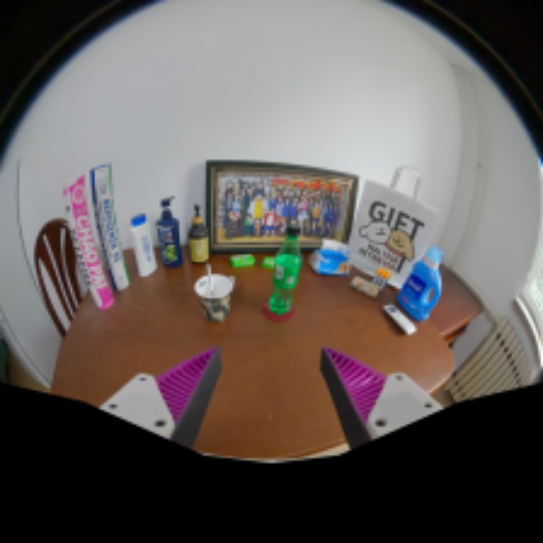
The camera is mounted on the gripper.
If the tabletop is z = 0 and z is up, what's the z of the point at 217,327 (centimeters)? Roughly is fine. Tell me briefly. The point at 217,327 is 0cm above the tabletop.
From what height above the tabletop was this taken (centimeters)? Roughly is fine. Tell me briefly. The lens's height over the tabletop is 42cm.
